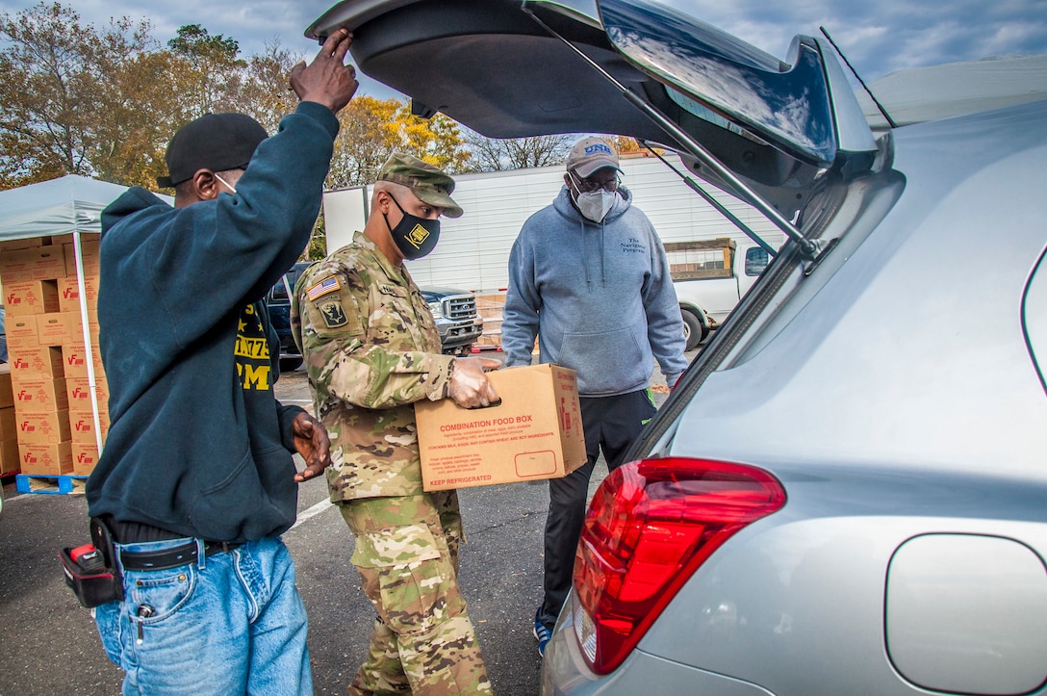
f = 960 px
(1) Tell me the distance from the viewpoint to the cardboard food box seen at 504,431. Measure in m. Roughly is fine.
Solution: approx. 2.5 meters
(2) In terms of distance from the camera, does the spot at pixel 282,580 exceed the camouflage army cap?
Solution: nope
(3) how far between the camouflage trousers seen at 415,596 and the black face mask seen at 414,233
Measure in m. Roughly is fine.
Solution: approx. 1.0 meters
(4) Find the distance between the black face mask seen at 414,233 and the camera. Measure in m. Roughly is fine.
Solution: approx. 2.8 meters
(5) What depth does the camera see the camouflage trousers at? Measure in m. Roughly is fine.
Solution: approx. 2.5 meters
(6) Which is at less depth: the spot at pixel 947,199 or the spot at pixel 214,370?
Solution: the spot at pixel 947,199
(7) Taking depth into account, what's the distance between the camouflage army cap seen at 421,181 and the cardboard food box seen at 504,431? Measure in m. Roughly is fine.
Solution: approx. 0.8 meters
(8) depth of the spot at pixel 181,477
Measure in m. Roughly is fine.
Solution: approx. 2.0 meters
